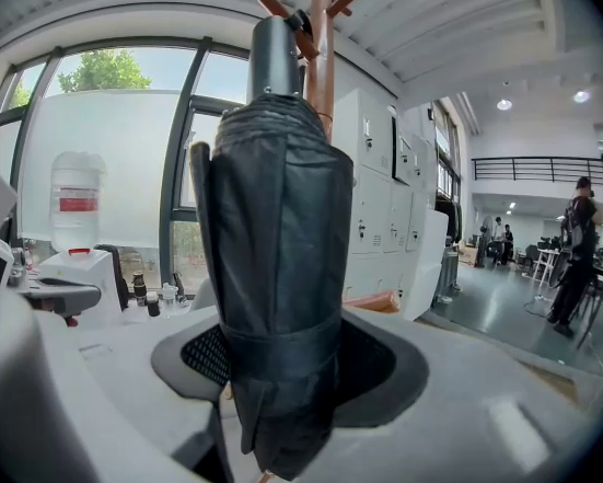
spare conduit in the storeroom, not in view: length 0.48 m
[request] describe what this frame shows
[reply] A wide-angle wrist view of a folded black umbrella held up close to the gripper, with lockers, a window and a few people in a bright workspace behind it.
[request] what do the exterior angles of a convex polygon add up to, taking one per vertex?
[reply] They always add up to 360 degrees.
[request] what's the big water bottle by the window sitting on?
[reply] a white water dispenser
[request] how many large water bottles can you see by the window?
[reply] just one
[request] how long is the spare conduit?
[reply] 0.48 m
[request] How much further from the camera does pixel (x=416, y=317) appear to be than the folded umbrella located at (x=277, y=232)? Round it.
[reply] 135 cm
